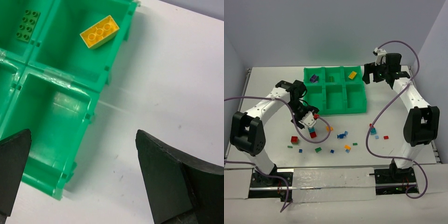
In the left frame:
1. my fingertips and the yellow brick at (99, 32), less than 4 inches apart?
No
